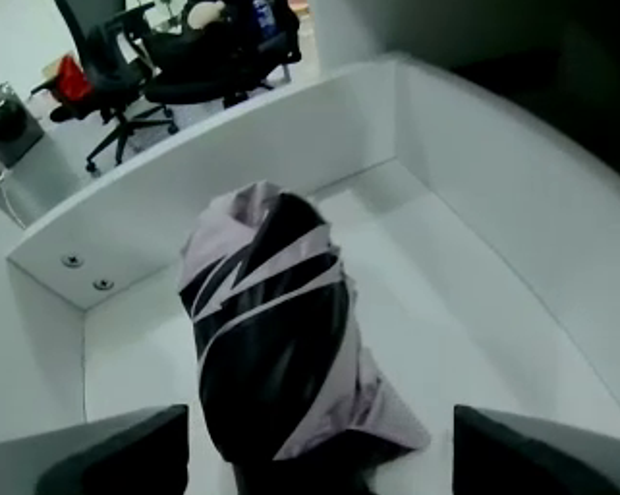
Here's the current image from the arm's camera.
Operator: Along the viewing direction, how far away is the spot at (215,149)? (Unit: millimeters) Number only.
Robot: 172
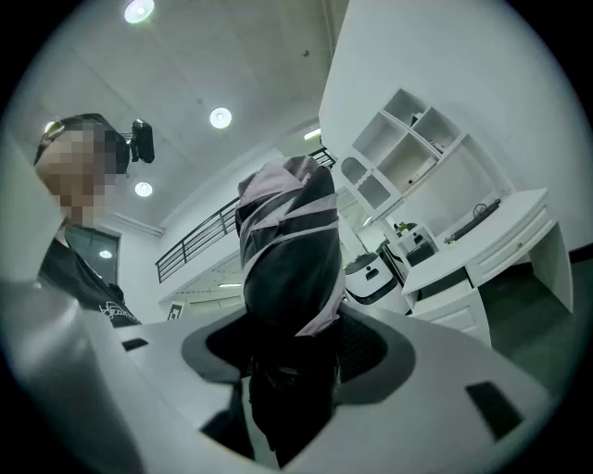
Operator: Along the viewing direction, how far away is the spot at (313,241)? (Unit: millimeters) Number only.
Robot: 85
